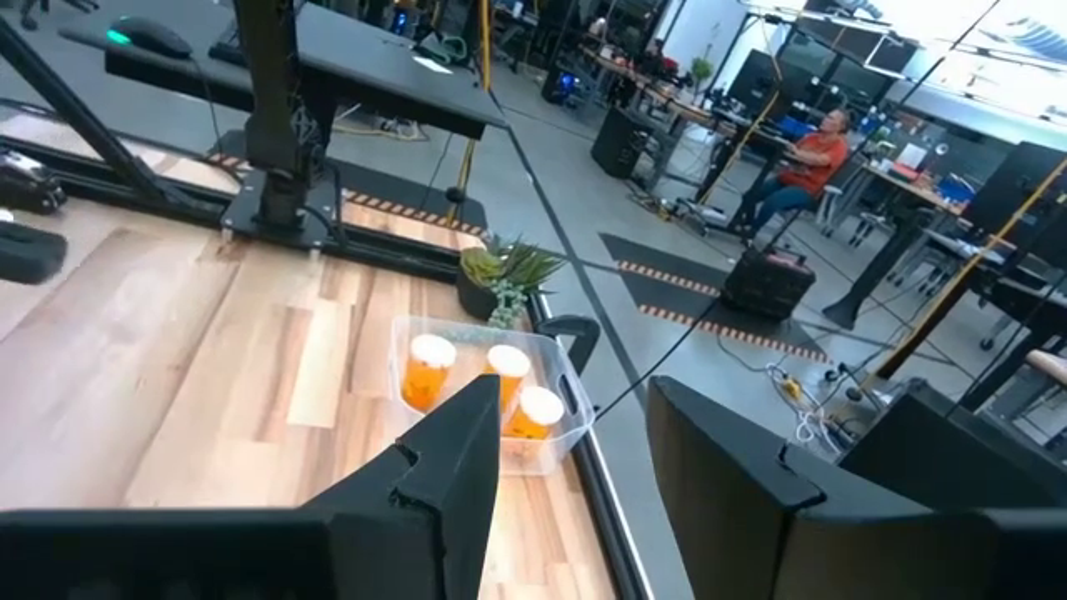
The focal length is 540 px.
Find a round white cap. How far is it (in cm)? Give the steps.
Location: (539, 402)
Edge pixels: (520, 406), (564, 406)
Size in the image = 564 - 520 = 44 px
Physical size ≈ 4.6 cm
Distance from the camera = focal length * physical size / size in the image = 540 * 4.6 / 44 = 56.5 cm
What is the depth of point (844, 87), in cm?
484.0
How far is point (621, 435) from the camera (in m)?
2.088
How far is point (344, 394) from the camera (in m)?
0.541
